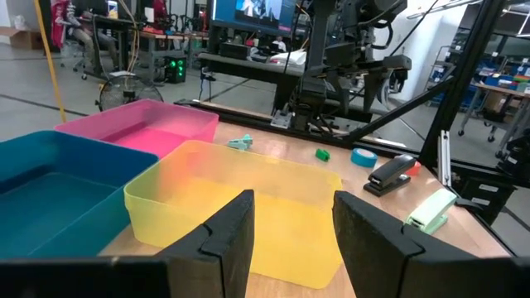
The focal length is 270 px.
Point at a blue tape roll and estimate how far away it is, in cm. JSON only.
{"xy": [363, 156], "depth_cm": 64.8}
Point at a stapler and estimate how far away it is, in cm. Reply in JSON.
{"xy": [387, 178], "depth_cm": 51.5}
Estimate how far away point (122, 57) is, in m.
3.93
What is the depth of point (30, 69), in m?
4.13
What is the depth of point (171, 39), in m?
4.55
